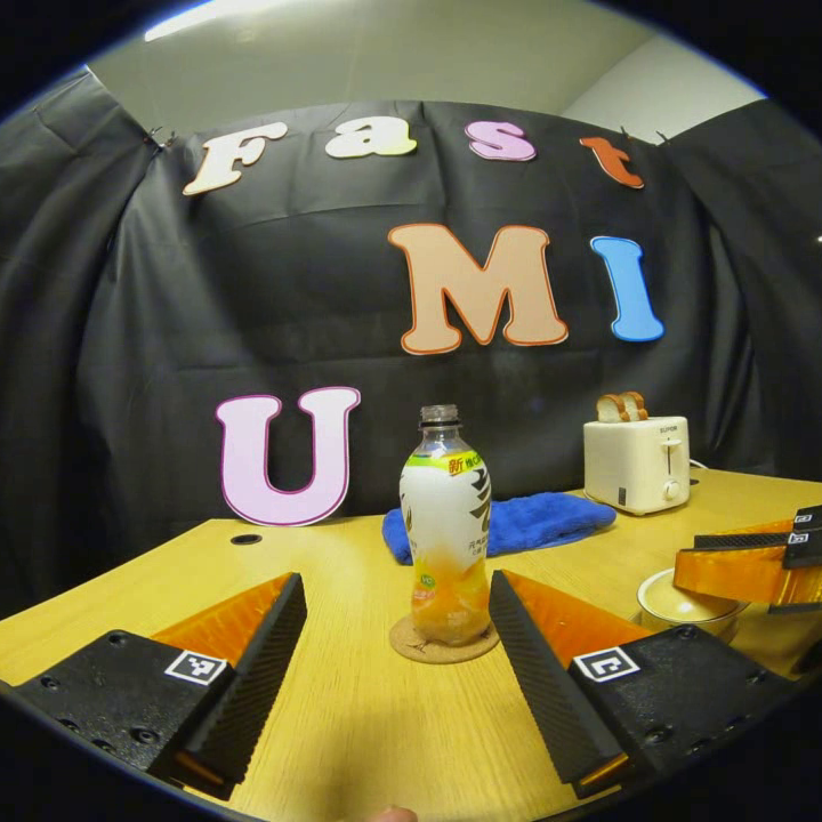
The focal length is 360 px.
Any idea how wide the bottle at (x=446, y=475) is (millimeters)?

53 millimeters

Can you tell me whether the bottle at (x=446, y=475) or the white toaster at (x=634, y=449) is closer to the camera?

the bottle

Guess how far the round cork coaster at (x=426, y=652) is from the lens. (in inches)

9.0 inches

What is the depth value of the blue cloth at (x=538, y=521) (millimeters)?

455 millimeters

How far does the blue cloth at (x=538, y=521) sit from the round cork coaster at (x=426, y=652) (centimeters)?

28.7 centimeters

